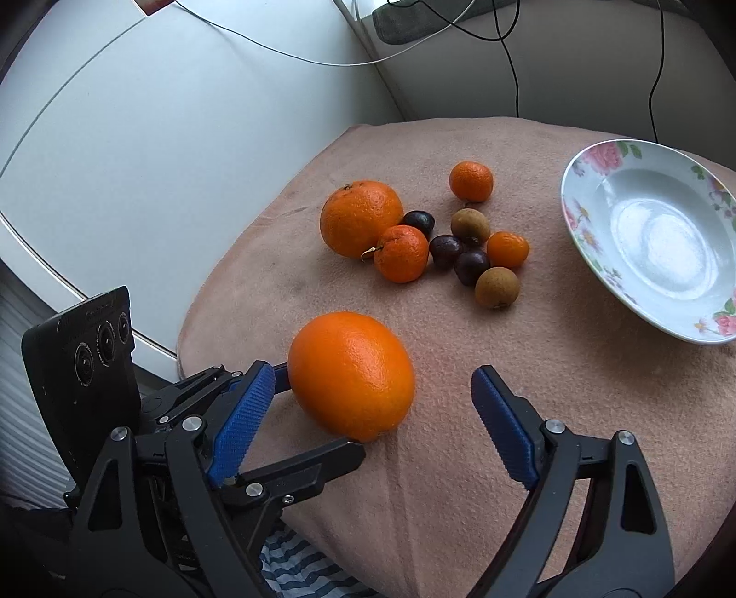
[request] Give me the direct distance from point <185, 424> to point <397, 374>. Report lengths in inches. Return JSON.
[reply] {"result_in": 4}
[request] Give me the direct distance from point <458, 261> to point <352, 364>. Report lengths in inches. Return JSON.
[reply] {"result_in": 4}
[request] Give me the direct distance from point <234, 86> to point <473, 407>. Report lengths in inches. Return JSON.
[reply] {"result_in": 18}
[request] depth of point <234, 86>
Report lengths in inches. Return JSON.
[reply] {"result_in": 11}
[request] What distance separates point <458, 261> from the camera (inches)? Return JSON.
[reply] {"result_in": 7}
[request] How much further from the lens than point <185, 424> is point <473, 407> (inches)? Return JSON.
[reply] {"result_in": 3}
